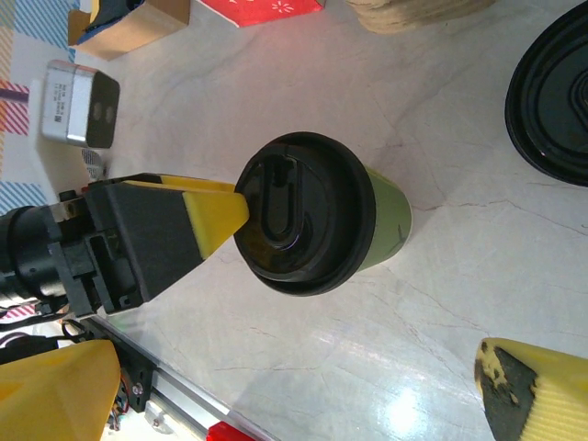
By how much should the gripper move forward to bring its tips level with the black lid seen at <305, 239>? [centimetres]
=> 8.5 cm.
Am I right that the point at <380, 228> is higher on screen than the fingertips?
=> Yes.
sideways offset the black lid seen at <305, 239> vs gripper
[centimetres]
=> Right: 0.6 cm.
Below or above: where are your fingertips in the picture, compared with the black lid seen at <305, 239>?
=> Below.
